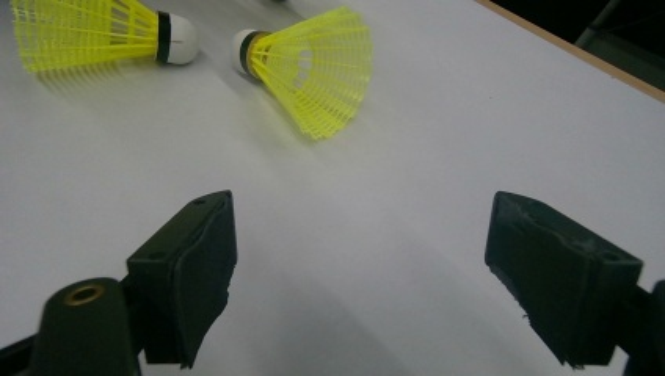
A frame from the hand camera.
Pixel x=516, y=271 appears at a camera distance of 8.4cm.
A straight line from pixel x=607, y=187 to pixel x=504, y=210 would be 18.5cm long.
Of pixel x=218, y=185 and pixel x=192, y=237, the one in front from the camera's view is pixel x=192, y=237.
